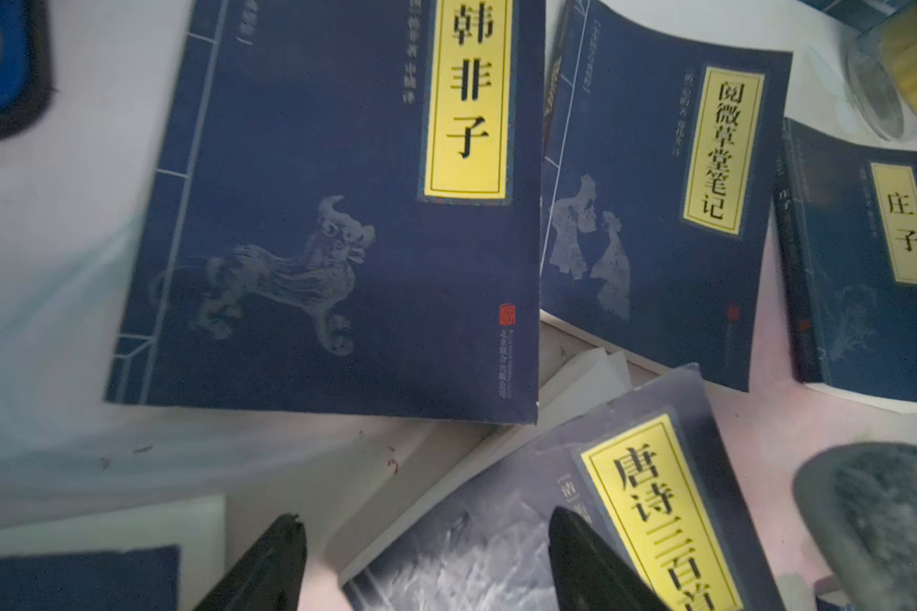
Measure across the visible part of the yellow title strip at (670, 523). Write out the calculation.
Physical size ≈ 3.0 cm
Endpoints: (623, 543), (705, 510)
Size in pixels = √((705 - 623)² + (543 - 510)²) = 88 px
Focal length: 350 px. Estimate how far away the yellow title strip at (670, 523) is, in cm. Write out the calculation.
Distance = focal length × physical size / size in pixels = 350 × 3.0 / 88 = 11.9 cm
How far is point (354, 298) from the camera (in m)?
0.120
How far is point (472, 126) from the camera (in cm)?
13.3
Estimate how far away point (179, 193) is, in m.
0.112
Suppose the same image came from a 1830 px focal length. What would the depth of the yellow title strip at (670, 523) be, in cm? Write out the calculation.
Distance = focal length × physical size / size in pixels = 1830 × 3.0 / 88 = 62.4 cm
